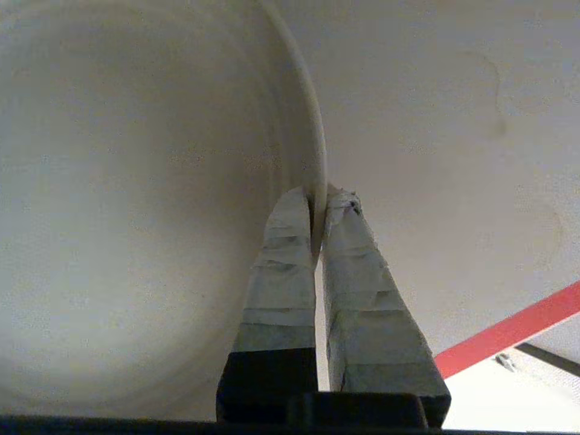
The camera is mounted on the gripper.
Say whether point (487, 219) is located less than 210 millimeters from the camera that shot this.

Yes

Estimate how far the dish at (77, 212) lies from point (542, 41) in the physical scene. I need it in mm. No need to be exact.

Just about 215 millimeters.

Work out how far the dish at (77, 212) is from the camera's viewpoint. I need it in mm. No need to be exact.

I'd say 180 millimeters.

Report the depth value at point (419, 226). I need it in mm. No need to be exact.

That's 154 millimeters.

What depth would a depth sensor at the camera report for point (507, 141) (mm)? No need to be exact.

Looks like 156 millimeters.

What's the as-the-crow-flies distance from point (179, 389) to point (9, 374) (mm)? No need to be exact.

Around 80 millimeters, point to point.

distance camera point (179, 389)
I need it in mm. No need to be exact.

It's roughly 172 millimeters from the lens.

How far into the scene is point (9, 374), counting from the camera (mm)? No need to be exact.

It's about 175 millimeters away.

